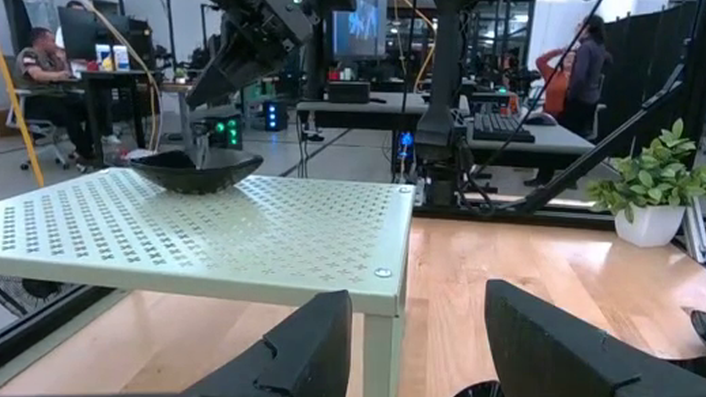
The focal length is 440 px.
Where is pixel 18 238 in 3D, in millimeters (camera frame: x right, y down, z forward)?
(-208, 25, 280)

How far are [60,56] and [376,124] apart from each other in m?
3.324

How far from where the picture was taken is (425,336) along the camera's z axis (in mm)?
417

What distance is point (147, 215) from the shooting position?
32.6 cm

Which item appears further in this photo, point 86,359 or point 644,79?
point 644,79

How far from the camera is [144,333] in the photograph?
42.1 centimetres

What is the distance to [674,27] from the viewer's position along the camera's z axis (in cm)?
281.9

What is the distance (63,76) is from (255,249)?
3880mm

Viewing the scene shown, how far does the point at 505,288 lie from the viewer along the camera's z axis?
96mm

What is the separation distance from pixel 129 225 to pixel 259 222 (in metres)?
0.086

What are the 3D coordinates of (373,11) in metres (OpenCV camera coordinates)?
(0.064, -0.571, 1.372)

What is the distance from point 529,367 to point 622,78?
3714 millimetres

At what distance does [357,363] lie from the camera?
0.374 m

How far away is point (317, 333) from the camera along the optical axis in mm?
76

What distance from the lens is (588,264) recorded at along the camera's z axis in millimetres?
575

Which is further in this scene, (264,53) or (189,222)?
(264,53)

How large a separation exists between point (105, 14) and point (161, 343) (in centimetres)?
426.3

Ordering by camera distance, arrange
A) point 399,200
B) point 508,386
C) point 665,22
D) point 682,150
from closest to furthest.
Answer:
point 508,386
point 399,200
point 682,150
point 665,22

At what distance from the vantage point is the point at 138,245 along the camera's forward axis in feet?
0.885

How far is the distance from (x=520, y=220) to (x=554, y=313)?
27.66 inches

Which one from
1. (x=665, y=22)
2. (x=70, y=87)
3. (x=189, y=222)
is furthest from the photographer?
(x=70, y=87)

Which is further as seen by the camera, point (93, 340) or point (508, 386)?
point (93, 340)

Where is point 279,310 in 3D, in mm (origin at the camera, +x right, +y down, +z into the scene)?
(-77, 118, 462)
